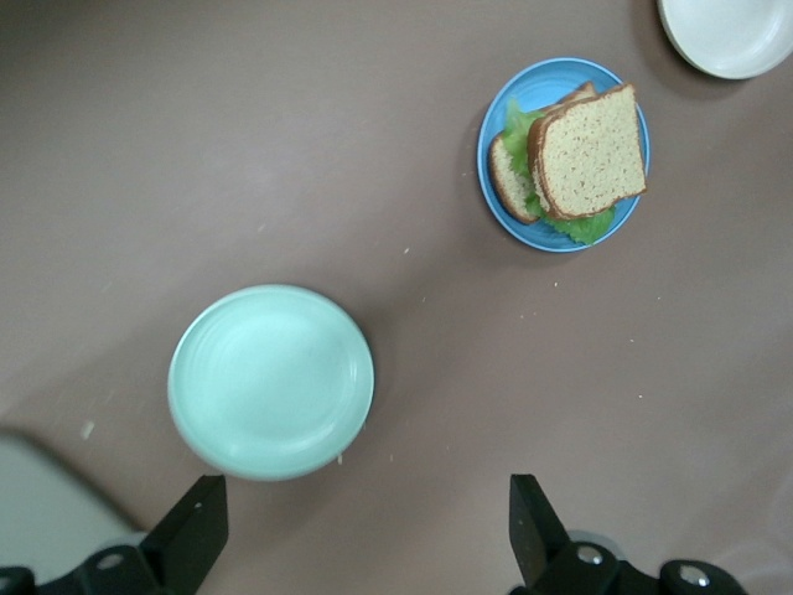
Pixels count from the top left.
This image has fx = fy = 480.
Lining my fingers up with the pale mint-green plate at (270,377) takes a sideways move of 124 mm left.
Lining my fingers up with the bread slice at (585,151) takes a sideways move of 189 mm right.
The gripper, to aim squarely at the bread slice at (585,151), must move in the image up.
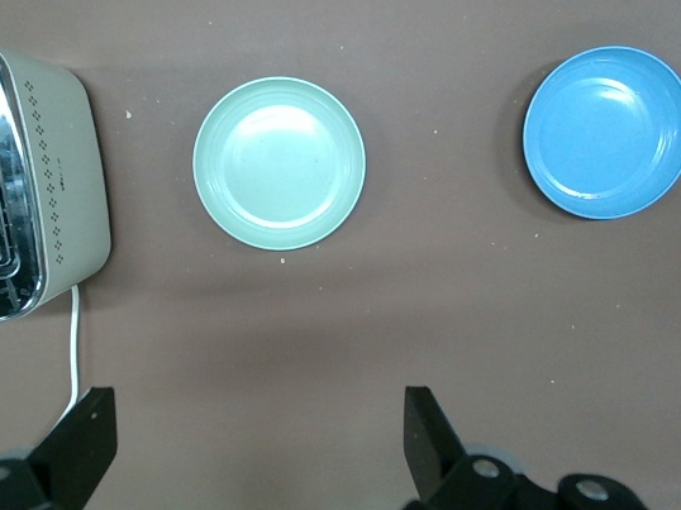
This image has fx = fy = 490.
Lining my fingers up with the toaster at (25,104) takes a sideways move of 223 mm left.
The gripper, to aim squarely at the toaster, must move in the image up.
